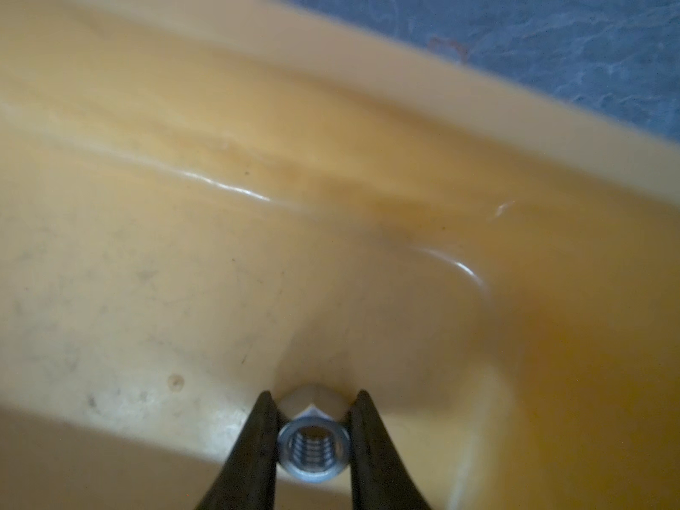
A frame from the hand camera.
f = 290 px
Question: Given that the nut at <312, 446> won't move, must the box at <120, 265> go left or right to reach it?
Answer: right

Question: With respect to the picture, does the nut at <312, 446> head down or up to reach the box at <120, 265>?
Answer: up

